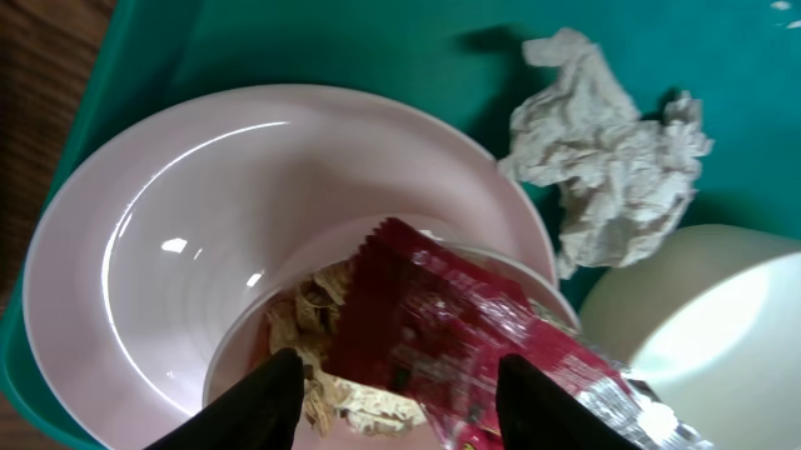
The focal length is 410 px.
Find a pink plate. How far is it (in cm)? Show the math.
Location: (259, 166)
Edges: (27, 329), (480, 148)
Apparent span = sqrt((480 - 27)^2 + (329 - 148)^2) = 488 px
Actual span ≈ 15.7 cm
Distance from the camera = focal length * actual span / apparent span = 410 * 15.7 / 488 = 13.2 cm
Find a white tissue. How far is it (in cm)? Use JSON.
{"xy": [618, 160], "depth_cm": 12.6}
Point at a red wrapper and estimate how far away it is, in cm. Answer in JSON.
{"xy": [438, 316], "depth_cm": 9.5}
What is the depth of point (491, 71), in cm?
13.6
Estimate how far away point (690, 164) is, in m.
0.137
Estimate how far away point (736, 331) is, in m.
0.194
